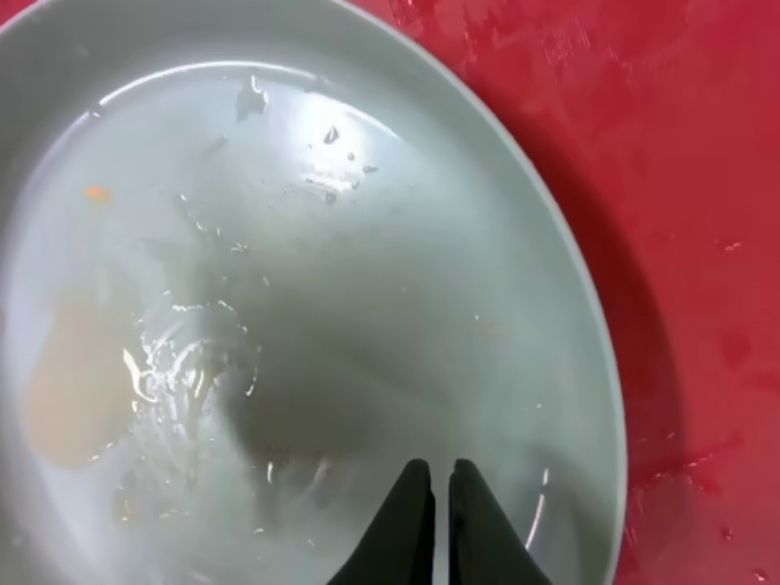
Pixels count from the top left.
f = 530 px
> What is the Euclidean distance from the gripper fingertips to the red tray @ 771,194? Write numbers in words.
eight centimetres
